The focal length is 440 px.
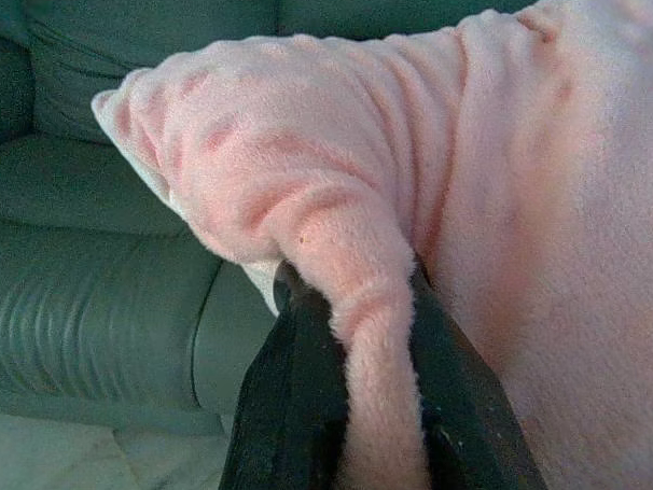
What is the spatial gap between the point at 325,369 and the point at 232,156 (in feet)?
0.156

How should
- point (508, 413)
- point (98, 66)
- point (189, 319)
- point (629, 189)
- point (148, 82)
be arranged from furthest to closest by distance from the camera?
point (98, 66) > point (189, 319) > point (148, 82) > point (629, 189) > point (508, 413)

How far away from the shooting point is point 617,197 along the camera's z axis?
0.094 m

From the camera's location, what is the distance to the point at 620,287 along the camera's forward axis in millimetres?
86

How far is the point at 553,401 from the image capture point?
0.080 m

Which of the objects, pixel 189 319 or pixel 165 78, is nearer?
pixel 165 78

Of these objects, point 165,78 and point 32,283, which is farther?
point 32,283

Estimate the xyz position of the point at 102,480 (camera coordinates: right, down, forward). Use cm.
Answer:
(-43.9, 46.4, 85.8)

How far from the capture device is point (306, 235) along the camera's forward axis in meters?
0.070

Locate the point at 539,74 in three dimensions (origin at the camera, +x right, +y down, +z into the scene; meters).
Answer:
(0.061, -0.048, 0.124)

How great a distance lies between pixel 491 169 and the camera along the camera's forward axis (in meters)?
0.111

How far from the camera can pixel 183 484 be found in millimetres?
866

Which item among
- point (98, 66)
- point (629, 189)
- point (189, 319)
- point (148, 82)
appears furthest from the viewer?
point (98, 66)

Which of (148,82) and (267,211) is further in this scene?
(148,82)

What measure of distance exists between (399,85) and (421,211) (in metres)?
0.037

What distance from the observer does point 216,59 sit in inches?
4.72

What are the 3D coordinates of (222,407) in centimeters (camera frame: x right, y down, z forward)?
(-13.7, 21.4, 57.7)

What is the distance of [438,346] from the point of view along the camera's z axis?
2.49 inches

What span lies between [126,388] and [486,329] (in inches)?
23.44

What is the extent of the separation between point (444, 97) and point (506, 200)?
0.036 m

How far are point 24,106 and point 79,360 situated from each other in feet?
1.986

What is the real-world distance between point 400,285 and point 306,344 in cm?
1.6

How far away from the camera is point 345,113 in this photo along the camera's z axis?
101 mm
